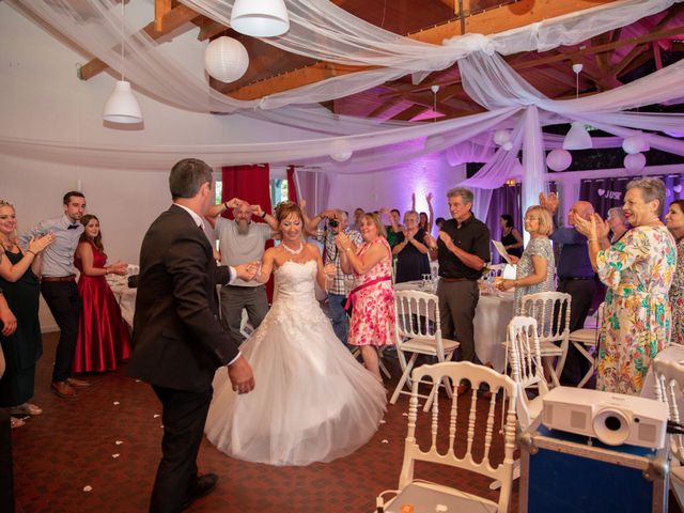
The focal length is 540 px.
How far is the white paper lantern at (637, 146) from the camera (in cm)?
711.7
